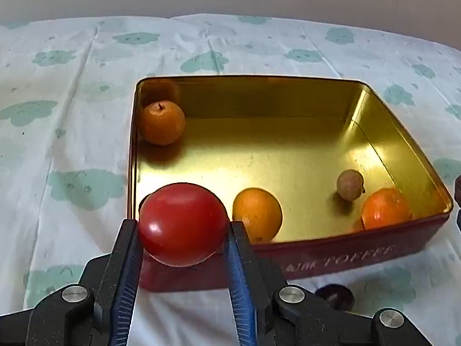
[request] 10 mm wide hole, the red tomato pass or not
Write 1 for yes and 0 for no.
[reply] 0
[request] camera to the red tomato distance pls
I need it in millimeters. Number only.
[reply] 106
